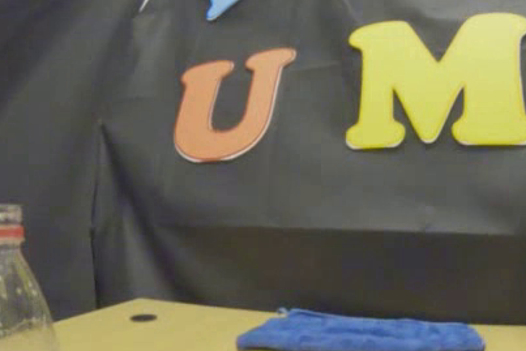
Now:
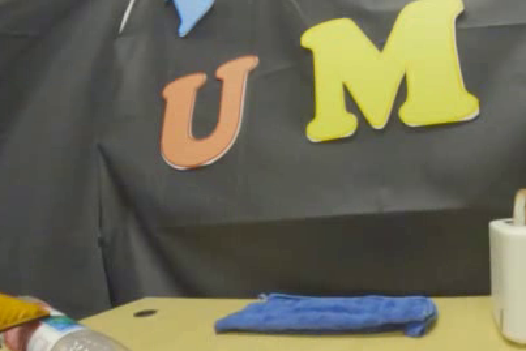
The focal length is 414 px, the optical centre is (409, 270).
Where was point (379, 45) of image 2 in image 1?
[436, 54]
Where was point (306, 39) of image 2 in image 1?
[355, 39]
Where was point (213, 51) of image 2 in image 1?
[245, 40]
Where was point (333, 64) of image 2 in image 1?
[384, 68]
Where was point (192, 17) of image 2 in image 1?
[224, 2]
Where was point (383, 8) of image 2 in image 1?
[442, 17]
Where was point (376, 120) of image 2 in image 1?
[426, 133]
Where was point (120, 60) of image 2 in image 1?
[138, 38]
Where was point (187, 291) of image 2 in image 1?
[186, 296]
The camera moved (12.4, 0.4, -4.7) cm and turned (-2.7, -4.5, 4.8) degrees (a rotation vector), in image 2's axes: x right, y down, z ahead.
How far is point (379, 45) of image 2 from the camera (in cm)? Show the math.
Match in image 1: (436, 54)
Lens distortion: too large to triangulate
Estimated depth ≈ 72.0 cm
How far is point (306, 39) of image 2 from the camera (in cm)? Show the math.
Match in image 1: (355, 39)
Lens distortion: too large to triangulate
Estimated depth ≈ 77.1 cm
